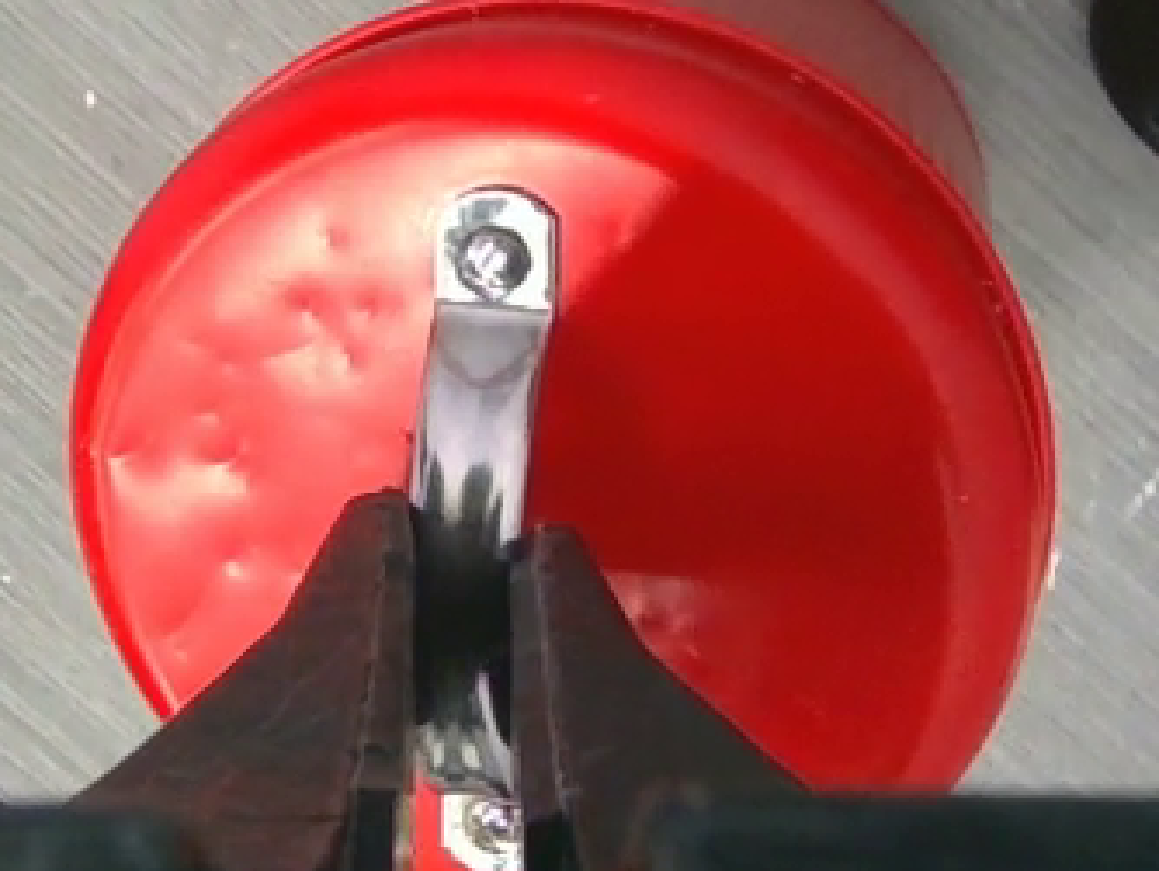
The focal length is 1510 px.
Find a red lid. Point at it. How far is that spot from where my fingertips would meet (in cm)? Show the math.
Where the fingertips would meet: pixel (471, 554), depth ≈ 14.9 cm
Red lid: pixel (792, 442), depth ≈ 14.0 cm
Forward = object depth − fingertip depth = 14.0 − 14.9 = -0.9 cm
Right of the fingertips ≈ 3.0 cm
Down from the fingertips ≈ -1.2 cm
Distance = √(forward² + right² + down²) = √((-0.9)² + 3.0² + (-1.2)²) = 3.4 cm
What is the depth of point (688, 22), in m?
0.147
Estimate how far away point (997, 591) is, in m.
0.144
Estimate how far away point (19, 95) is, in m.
0.332
